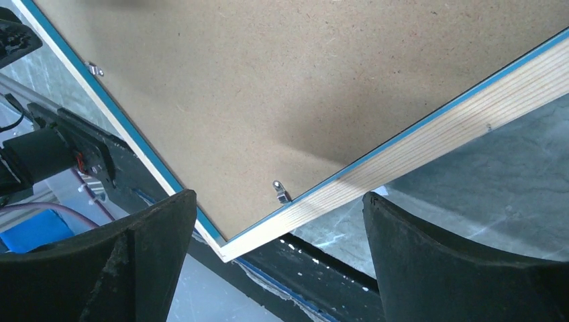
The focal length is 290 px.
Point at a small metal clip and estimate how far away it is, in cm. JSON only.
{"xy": [283, 197], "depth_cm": 19.4}
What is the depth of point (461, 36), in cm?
10.2
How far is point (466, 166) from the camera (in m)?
0.13
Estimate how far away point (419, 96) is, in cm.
11.8
